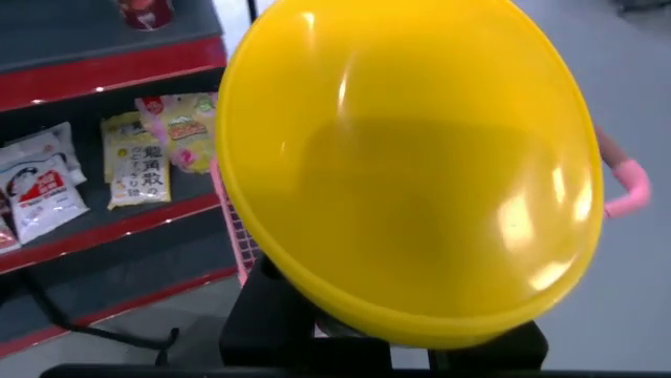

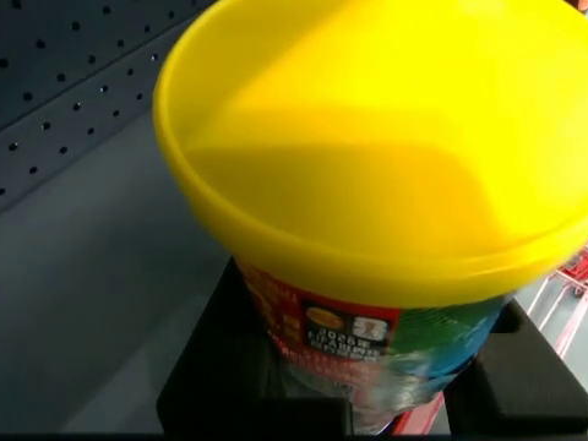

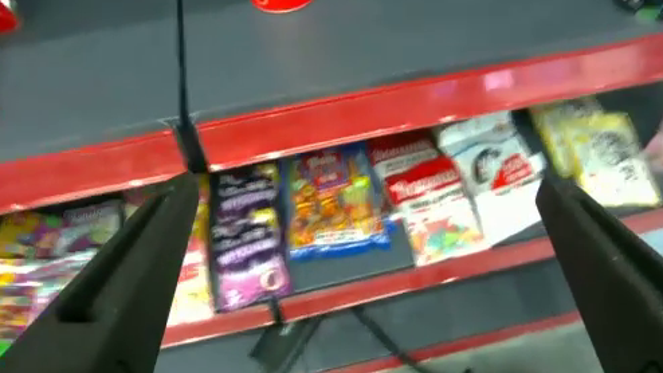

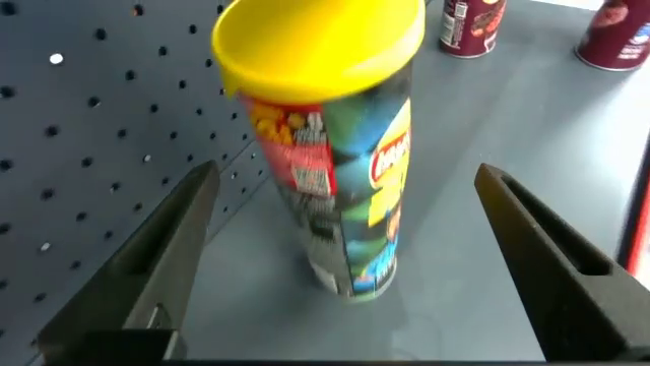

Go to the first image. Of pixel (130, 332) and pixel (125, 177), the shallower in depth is pixel (125, 177).
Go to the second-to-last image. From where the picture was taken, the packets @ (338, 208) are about 73.0 centimetres away.
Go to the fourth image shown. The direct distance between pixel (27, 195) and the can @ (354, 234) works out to 18.9 centimetres.
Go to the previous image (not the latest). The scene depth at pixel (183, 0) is 44.5 centimetres.
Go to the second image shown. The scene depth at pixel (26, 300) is 26.1 centimetres.
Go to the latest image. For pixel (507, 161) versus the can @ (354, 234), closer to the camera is the can @ (354, 234).
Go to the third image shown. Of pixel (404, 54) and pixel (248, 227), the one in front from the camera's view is pixel (404, 54).
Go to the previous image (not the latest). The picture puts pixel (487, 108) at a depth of 37.5 centimetres.
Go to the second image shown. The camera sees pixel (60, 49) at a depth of 28.3 centimetres.
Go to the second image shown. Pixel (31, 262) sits 27.7 centimetres from the camera.
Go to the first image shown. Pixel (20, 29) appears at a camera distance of 46.1 centimetres.
